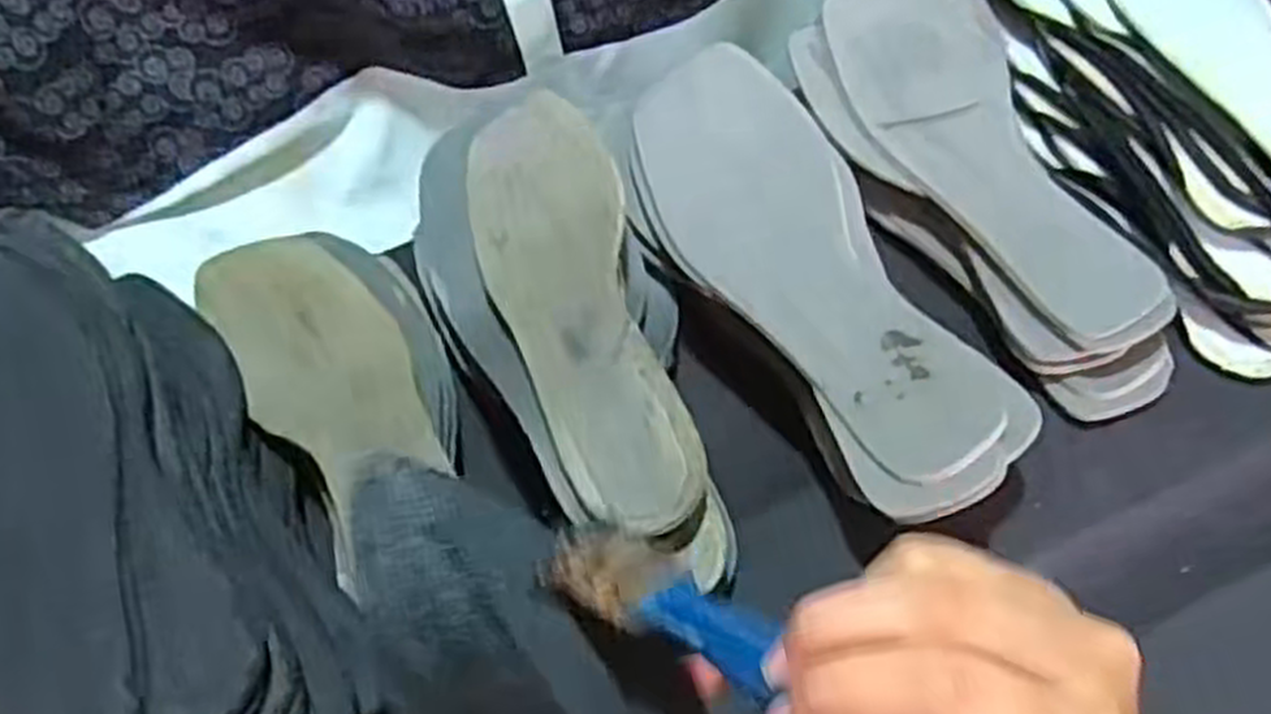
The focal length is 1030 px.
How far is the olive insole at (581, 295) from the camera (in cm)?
46.2
